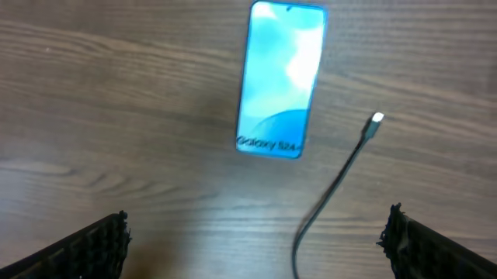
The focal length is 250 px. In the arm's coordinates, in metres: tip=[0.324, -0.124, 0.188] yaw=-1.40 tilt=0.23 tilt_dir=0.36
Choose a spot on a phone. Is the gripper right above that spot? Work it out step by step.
Phone: pixel (287, 25)
Spot straight below the gripper: (255, 132)
Error right in the image: about 0.030 m
Error up in the image: about 0.109 m
Image right, in the arm's axes = (cos(yaw), sin(yaw)) = (cos(-1.40), sin(-1.40)) = (0.170, -0.985)
Image up, in the arm's axes = (-sin(yaw), cos(yaw)) = (0.985, 0.170)
Move = error right * image right + error up * image up = 0.030 * (0.170, -0.985) + 0.109 * (0.985, 0.170) = (0.112, -0.011) m
New position = tip + move = (0.324, -0.124) + (0.112, -0.011) = (0.436, -0.135) m
Length of the move = sqrt(0.112^2 + (-0.011)^2) = 0.113 m
Lined up (within 0.02 m)? 0.113 >= 0.02, so no
